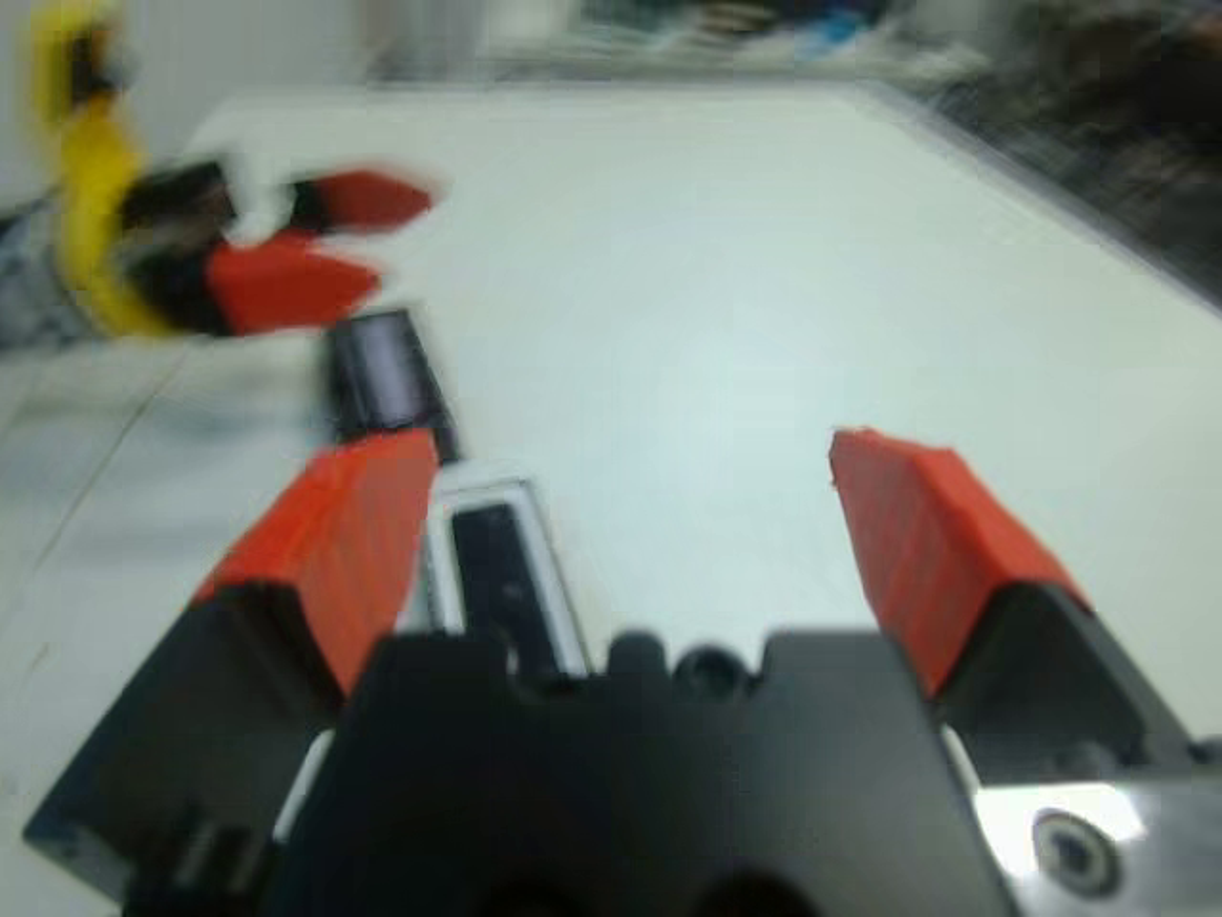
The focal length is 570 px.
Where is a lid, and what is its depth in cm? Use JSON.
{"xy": [388, 373], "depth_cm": 27.3}
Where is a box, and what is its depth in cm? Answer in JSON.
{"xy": [457, 574], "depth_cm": 21.7}
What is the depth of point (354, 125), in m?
0.546
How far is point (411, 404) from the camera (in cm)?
26.3
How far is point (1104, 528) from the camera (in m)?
0.299
